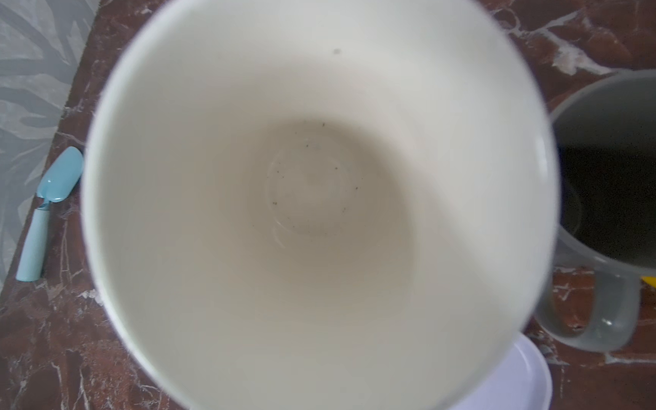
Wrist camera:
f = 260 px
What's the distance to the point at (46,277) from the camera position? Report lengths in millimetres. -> 360 mm
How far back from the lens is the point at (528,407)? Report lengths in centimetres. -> 19.9 cm
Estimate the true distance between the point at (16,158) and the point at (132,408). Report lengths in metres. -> 0.459 m
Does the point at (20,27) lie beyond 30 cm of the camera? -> Yes
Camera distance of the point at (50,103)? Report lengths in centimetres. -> 43.7 cm
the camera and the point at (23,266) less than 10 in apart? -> No
